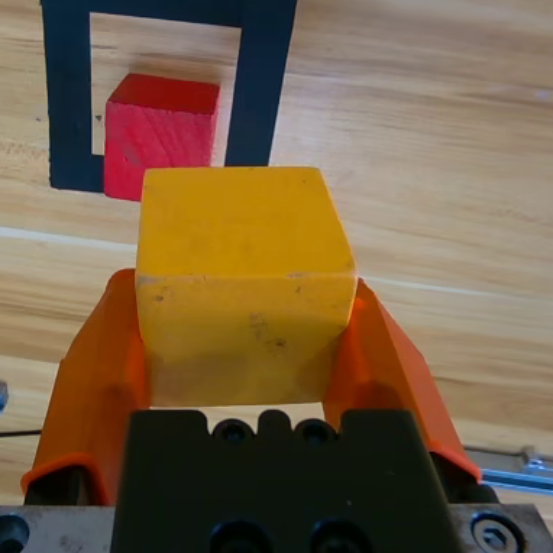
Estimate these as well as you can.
Would a robot be mistaken if it reported that the red block @ x=159, y=126 appears right of the yellow block @ x=246, y=278 in the camera image?

yes

Exchanging the red block @ x=159, y=126 with the yellow block @ x=246, y=278, does the red block @ x=159, y=126 travel toward the image's left or right side?

right

If an ultrasonic sensor beside the lens pinged both, which echo would return last: the red block @ x=159, y=126 or the yellow block @ x=246, y=278?

the red block

If a lamp at the camera lit two equally pale objects, which would get less light, the yellow block @ x=246, y=278 or the red block @ x=159, y=126?

the red block

